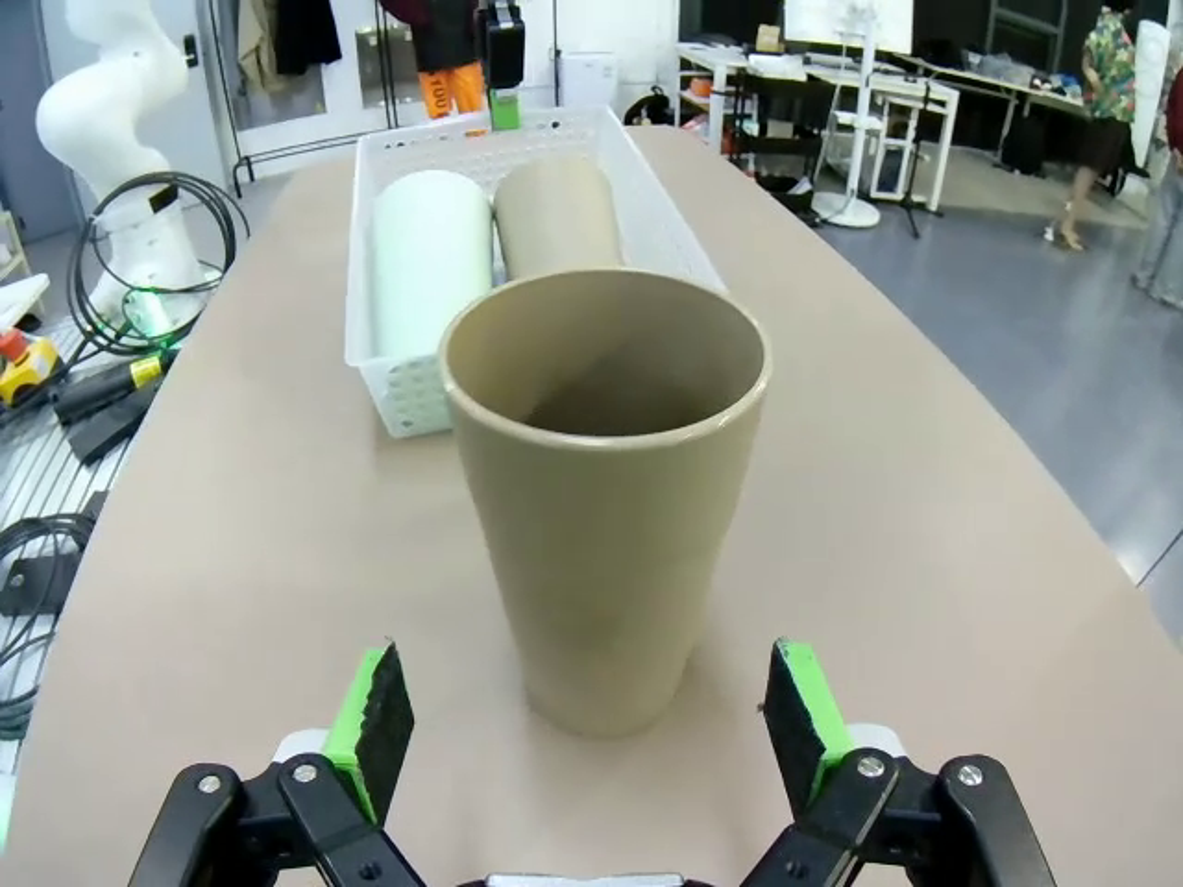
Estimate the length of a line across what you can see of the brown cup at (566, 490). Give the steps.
Real span ~ 7.2 cm
Edges: (462, 464), (725, 530)
Span in the image = sqrt((725 - 462)**2 + (530 - 464)**2) = 271 px
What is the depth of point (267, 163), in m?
3.522
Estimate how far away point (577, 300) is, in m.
0.198
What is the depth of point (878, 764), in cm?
9.6
